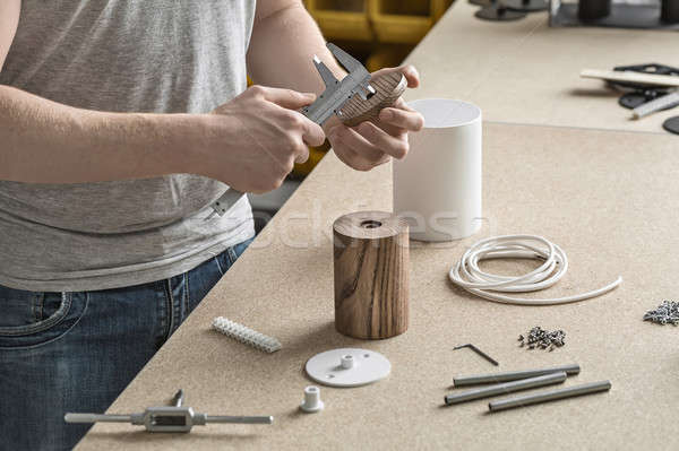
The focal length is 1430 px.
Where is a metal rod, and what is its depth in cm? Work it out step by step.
Position in the image: (513, 375)
Edges: (453, 382), (578, 367)
Size in the image = √((578 − 453)² + (382 − 367)²) = 126 px
Physical size ≈ 12.3 cm
Depth = focal length × physical size / size in the image = 1430 × 12.3 / 126 = 139.6 cm
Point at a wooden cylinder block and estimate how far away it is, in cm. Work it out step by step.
Position in the image: (371, 275)
Edges: (369, 211), (372, 338)
Size in the image = √((372 − 369)² + (338 − 211)²) = 127 px
Physical size ≈ 13.0 cm
Depth = focal length × physical size / size in the image = 1430 × 13.0 / 127 = 146.4 cm
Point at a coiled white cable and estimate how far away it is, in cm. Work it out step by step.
Position in the image: (518, 283)
Edges: (453, 267), (620, 278)
Size in the image = √((620 − 453)² + (278 − 267)²) = 167 px
Physical size ≈ 18.7 cm
Depth = focal length × physical size / size in the image = 1430 × 18.7 / 167 = 160.1 cm
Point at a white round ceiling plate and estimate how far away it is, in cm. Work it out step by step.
Position in the image: (344, 374)
Edges: (306, 369), (390, 366)
Size in the image = √((390 − 306)² + (369 − 366)²) = 84 px
Physical size ≈ 8.4 cm
Depth = focal length × physical size / size in the image = 1430 × 8.4 / 84 = 143.0 cm
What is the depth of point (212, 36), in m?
1.617
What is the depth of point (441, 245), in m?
1.675
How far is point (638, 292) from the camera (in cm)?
154.3
